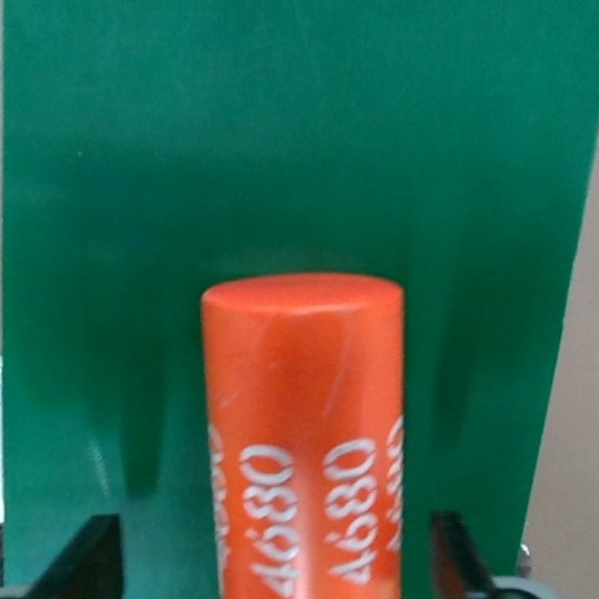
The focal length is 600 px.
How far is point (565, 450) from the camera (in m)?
0.26
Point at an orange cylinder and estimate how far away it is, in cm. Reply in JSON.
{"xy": [304, 470], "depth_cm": 12.0}
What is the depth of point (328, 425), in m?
0.12
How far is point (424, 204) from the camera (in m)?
0.15
